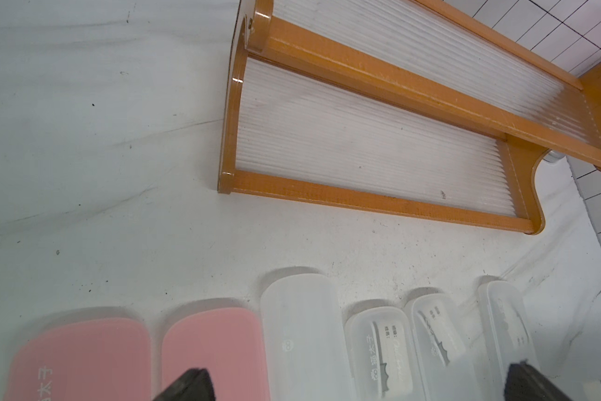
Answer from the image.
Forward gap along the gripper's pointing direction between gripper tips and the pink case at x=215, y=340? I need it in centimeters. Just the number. 11.6
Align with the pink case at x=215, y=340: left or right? left
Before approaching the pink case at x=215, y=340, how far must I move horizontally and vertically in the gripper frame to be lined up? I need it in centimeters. 10.7 to the left, 12.1 down
